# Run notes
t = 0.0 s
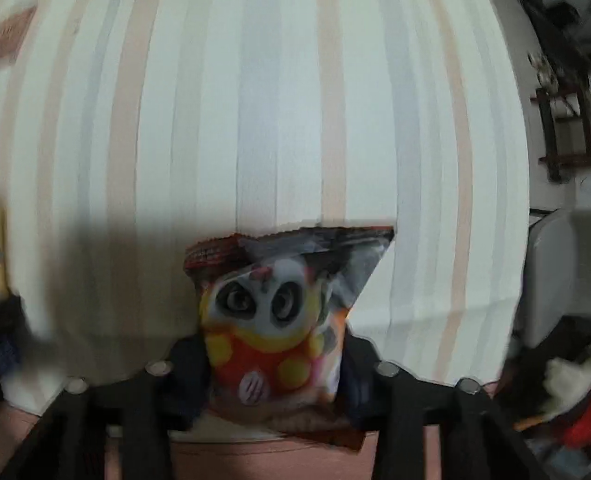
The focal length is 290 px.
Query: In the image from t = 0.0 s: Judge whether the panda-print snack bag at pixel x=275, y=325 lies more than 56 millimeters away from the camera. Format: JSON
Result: {"answer": true}
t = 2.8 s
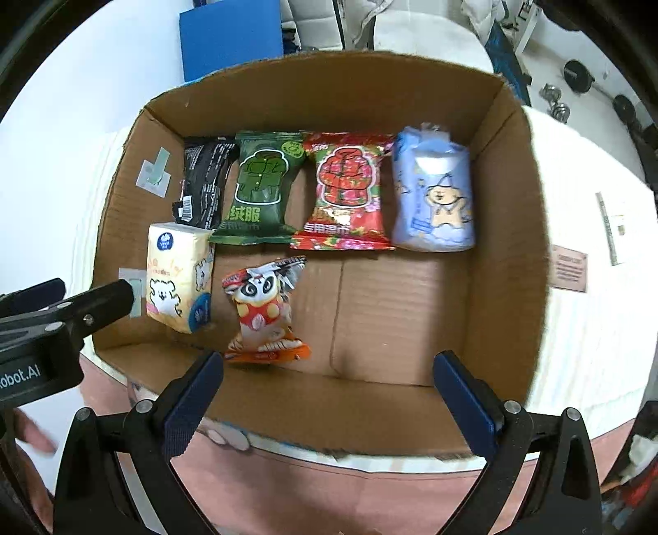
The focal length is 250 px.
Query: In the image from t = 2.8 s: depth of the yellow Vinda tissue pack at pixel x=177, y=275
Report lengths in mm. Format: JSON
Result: {"answer_mm": 191}
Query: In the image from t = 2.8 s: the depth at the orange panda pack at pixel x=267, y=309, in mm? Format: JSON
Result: {"answer_mm": 189}
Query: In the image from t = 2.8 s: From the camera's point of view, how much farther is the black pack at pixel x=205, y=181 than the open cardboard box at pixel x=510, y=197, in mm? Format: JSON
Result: {"answer_mm": 84}
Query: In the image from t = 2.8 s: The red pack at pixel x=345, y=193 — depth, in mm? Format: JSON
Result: {"answer_mm": 198}
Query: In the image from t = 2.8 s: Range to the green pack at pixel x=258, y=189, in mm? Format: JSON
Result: {"answer_mm": 193}
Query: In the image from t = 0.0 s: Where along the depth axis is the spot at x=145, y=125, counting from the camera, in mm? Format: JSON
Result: {"answer_mm": 104}
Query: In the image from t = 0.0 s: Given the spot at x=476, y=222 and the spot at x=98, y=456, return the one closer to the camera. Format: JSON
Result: {"answer": "spot at x=98, y=456"}
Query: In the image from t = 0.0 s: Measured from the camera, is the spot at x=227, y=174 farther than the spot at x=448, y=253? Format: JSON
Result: {"answer": false}
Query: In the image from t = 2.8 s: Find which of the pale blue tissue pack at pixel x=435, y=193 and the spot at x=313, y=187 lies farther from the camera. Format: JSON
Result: {"answer": "spot at x=313, y=187"}
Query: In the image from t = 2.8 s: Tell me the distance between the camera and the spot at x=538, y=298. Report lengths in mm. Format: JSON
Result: {"answer_mm": 109}
